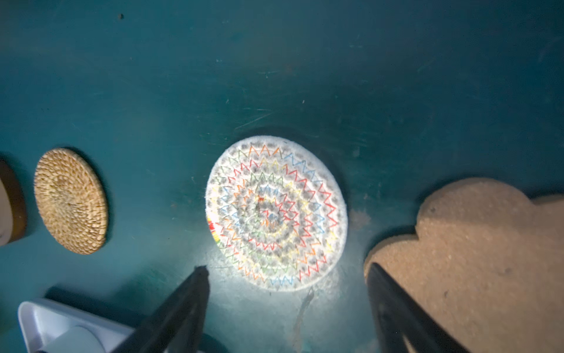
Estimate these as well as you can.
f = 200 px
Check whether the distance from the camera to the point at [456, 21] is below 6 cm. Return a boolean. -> false
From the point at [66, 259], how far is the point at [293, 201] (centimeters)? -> 28.9 cm
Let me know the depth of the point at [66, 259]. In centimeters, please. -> 23.1 cm
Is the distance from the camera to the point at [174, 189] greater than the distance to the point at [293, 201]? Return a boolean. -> true
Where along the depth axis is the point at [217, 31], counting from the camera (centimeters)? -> 13.5 cm
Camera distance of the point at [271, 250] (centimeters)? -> 14.3 cm
